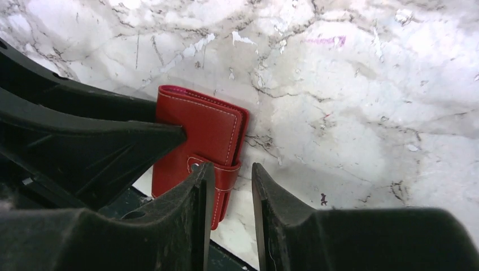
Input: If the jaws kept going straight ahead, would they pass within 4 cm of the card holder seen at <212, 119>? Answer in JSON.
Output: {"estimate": true}
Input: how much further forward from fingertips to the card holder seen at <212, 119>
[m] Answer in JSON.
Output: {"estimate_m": 0.043}
